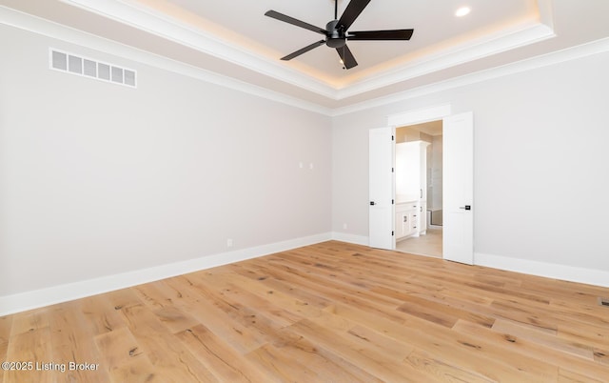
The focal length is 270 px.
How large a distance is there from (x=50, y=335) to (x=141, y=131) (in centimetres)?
239

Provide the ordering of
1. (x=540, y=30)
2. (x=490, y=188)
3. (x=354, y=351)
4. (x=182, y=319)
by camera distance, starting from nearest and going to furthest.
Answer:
1. (x=354, y=351)
2. (x=182, y=319)
3. (x=540, y=30)
4. (x=490, y=188)

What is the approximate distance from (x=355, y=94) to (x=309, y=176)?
1.89 meters

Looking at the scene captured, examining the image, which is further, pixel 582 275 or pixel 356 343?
pixel 582 275

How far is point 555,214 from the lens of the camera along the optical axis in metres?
3.64

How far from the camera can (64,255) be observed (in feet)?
9.84

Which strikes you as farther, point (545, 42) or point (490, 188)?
point (490, 188)

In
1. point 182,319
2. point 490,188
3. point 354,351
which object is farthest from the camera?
point 490,188

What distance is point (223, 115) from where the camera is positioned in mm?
4391

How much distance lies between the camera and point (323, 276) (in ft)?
12.4

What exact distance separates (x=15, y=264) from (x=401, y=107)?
19.2 feet

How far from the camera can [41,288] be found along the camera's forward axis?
2.86 m

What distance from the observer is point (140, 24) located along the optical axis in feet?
9.85

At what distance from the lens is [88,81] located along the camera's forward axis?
3.17 meters

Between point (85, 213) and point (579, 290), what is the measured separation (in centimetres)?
592

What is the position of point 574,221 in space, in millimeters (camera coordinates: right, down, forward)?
(3541, 393, 3518)

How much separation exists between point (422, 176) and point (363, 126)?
251 cm

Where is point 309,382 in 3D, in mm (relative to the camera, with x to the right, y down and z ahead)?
(34, 1231, 1729)

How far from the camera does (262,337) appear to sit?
88.7 inches

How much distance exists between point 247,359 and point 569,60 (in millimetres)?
5146

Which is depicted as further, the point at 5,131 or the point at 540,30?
the point at 540,30

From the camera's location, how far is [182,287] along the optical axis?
3398mm

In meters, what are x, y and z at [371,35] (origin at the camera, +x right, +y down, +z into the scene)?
(0.67, -1.55, 2.67)
